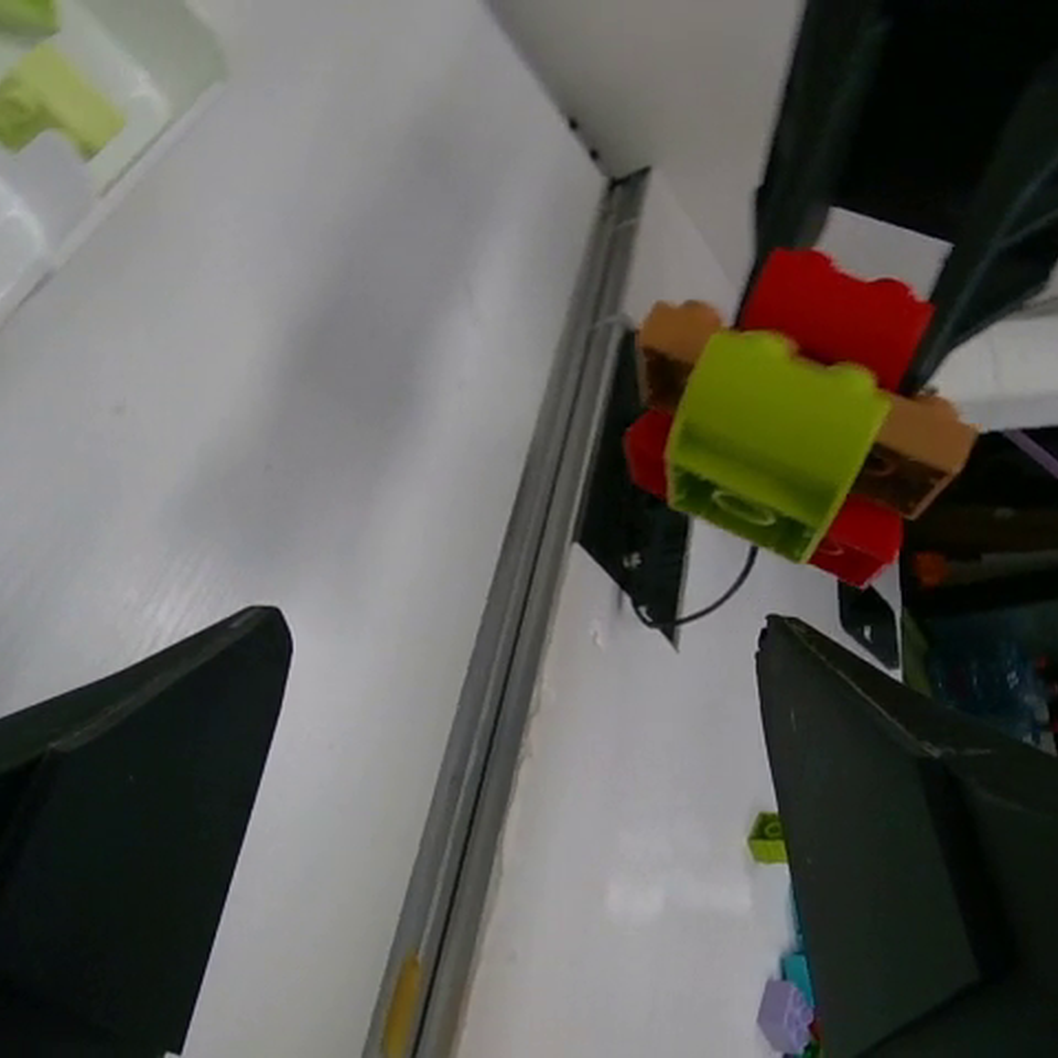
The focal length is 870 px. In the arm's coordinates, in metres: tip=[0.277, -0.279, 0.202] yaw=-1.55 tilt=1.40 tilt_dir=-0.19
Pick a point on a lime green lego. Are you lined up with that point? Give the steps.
Lime green lego: at (774, 430)
Where the gripper would land if lowered straight down: (38, 748)
Gap right in the picture ≈ 0.015 m
Gap up in the picture ≈ 0.031 m
Picture right, in the arm's axes = (cos(yaw), sin(yaw)) = (cos(-1.55), sin(-1.55)) = (0.021, -1.000)
Picture up, in the arm's axes = (-sin(yaw), cos(yaw)) = (1.000, 0.021)
Move = gap right * picture right + gap up * picture up = 0.015 * (0.021, -1.000) + 0.031 * (1.000, 0.021) = (0.031, -0.014) m
New position = tip + move = (0.277, -0.279) + (0.031, -0.014) = (0.308, -0.293) m
Length of the move = sqrt(0.031^2 + (-0.014)^2) = 0.034 m
Lined up (within 0.02 m)? 0.034 >= 0.02, so no
